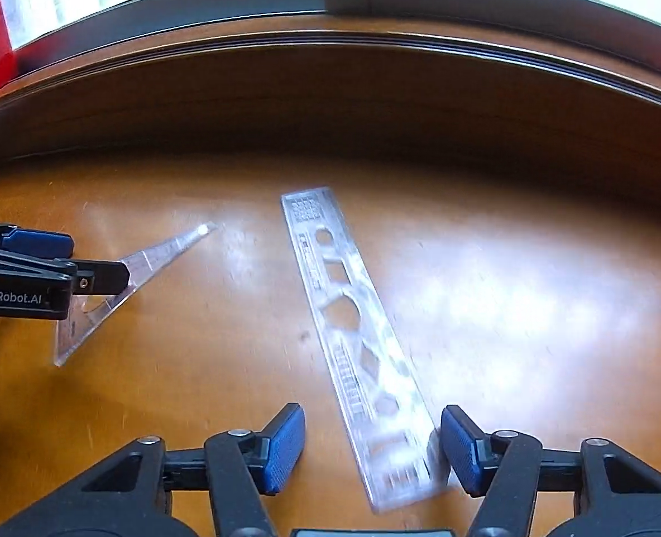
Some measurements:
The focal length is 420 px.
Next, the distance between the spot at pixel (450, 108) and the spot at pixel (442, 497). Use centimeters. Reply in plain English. The Euclidean distance from the spot at pixel (450, 108) to the spot at pixel (442, 497) measures 22.1 cm.
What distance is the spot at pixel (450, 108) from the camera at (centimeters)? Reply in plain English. The spot at pixel (450, 108) sits 24.2 cm from the camera.
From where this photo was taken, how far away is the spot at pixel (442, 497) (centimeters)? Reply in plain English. The spot at pixel (442, 497) lies at roughly 13.9 cm from the camera.
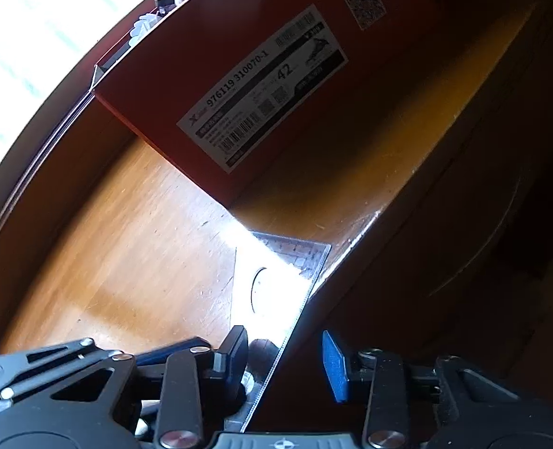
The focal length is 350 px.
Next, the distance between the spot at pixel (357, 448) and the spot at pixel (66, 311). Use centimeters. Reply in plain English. The Euclidean distance from the spot at pixel (357, 448) to the spot at pixel (66, 311) measures 34.4 cm.
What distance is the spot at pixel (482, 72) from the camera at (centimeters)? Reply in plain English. The spot at pixel (482, 72) sits 18.1 cm from the camera.
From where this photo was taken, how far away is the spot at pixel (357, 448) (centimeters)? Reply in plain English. The spot at pixel (357, 448) lies at roughly 5.1 cm from the camera.
